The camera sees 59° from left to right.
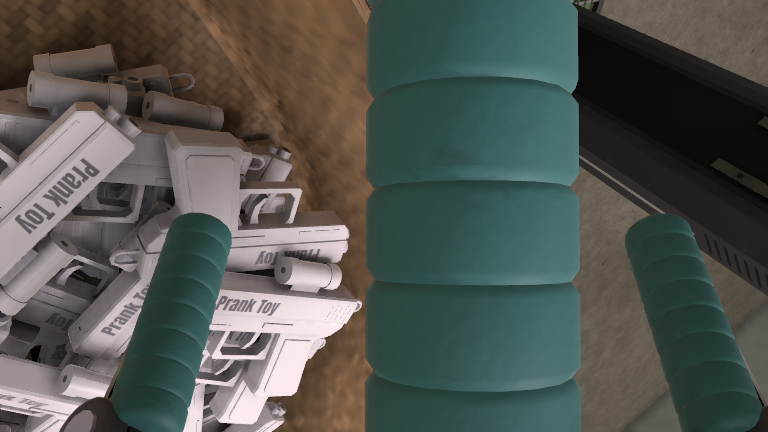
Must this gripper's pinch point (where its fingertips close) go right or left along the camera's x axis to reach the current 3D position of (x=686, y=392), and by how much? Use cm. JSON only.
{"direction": "right", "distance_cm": 4.4}

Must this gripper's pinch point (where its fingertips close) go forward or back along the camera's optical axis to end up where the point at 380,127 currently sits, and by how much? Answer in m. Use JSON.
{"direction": "back", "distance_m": 0.088}

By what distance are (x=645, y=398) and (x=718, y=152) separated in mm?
2023

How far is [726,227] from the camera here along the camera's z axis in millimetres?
599

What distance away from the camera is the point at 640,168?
67.4cm

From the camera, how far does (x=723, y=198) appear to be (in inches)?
23.62

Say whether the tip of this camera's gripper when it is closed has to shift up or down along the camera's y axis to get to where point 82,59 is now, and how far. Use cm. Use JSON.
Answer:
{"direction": "up", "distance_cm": 6.8}

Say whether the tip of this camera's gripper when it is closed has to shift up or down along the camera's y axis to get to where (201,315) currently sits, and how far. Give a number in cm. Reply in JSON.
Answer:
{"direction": "down", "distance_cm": 3.7}

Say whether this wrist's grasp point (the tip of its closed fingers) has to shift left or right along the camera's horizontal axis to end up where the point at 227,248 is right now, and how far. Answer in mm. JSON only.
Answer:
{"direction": "left", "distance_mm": 43}

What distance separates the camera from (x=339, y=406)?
21.70 inches

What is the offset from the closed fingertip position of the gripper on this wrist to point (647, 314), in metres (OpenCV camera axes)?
(0.044, 0.037, 0.006)

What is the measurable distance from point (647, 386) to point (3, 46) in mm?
2386

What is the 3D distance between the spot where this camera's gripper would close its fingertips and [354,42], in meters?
0.200

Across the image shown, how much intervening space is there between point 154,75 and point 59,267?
0.125m

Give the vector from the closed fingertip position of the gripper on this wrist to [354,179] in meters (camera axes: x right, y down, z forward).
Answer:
(-0.029, -0.008, 0.342)

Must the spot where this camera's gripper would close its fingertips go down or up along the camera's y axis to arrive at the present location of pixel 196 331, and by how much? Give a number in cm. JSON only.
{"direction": "down", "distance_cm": 3.9}

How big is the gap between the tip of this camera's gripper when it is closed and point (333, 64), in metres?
0.239

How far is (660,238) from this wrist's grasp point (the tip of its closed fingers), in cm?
5.3

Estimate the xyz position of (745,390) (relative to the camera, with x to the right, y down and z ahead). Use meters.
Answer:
(0.062, 0.030, 0.116)

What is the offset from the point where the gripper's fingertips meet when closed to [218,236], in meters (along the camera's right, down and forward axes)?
(-0.044, 0.022, 0.016)
